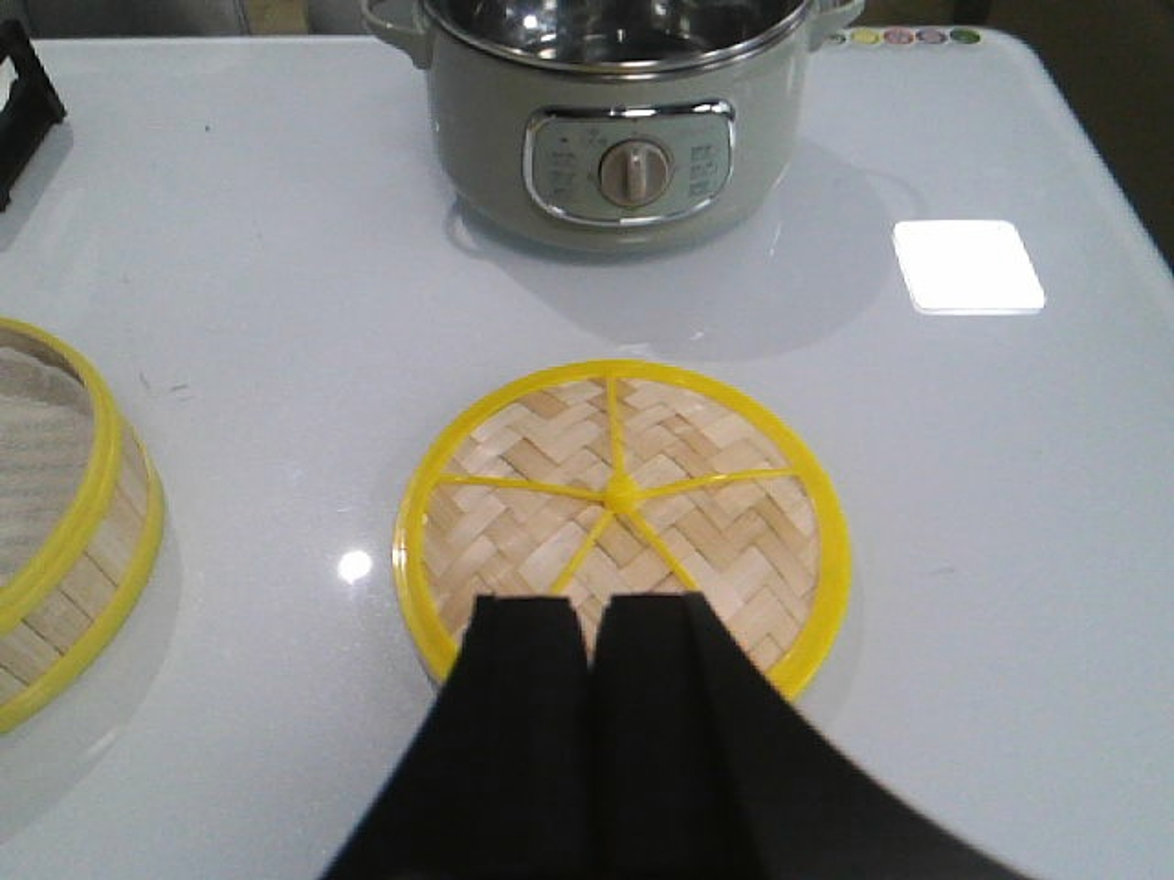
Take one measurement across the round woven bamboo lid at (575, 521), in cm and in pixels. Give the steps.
Actual size ≈ 21.8 cm
Edges: (400, 512), (845, 535)
Apparent size = sqrt((845 - 400)^2 + (535 - 512)^2) = 446 px
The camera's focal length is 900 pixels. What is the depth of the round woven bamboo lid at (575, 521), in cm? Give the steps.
Distance = focal length * actual size / apparent size = 900 * 21.8 / 446 = 44.0 cm
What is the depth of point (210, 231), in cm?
61.4
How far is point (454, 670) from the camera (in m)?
0.10
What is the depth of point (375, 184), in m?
0.65
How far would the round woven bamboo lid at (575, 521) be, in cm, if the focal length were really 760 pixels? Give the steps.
Distance = focal length * actual size / apparent size = 760 * 21.8 / 446 = 37.1 cm
